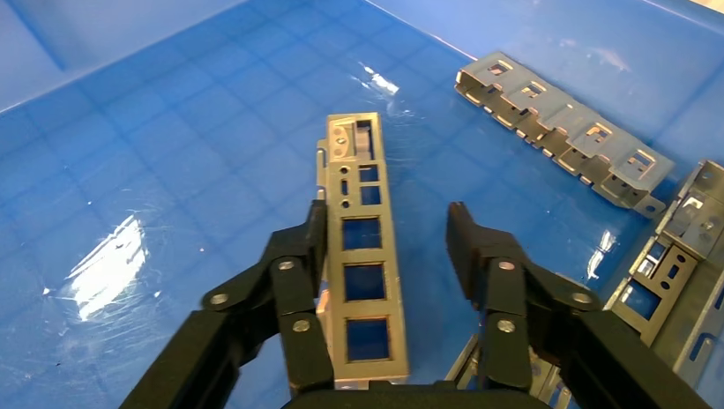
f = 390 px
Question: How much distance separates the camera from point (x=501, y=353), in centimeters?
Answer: 8.6

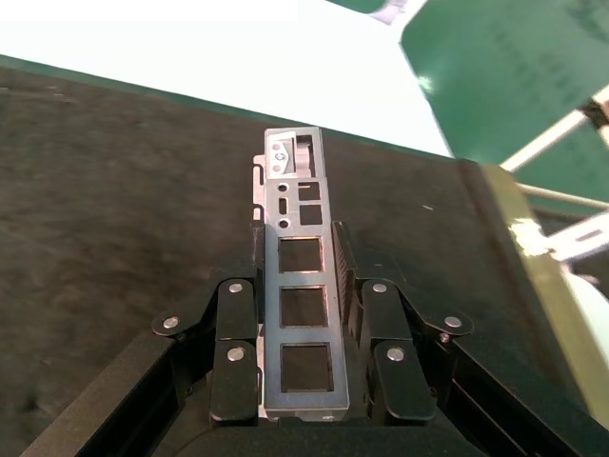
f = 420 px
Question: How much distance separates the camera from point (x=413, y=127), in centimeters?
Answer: 59.7

